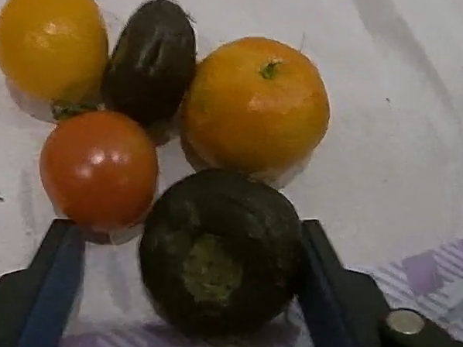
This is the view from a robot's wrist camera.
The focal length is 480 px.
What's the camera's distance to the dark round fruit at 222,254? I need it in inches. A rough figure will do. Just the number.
4

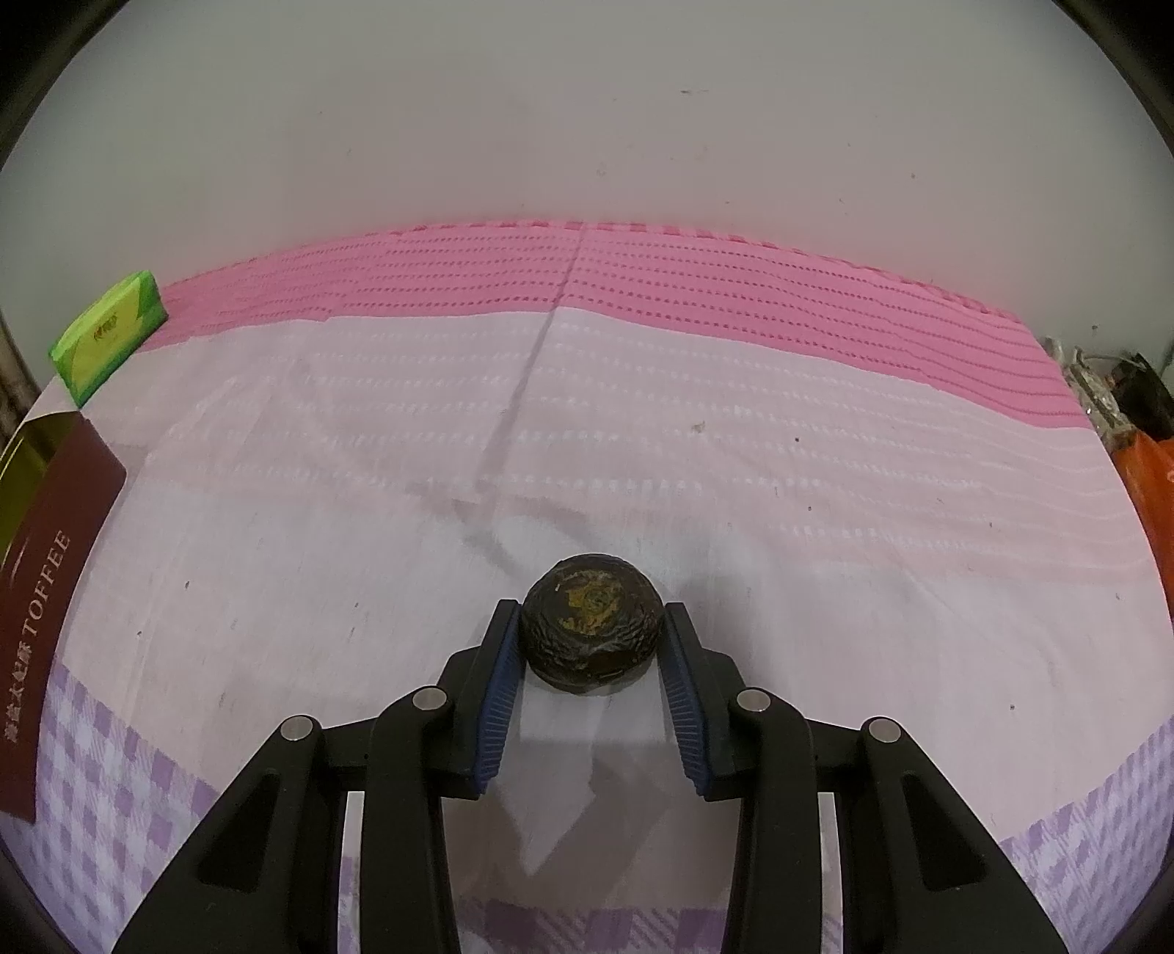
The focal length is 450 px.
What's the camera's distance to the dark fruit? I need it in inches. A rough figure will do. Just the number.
4

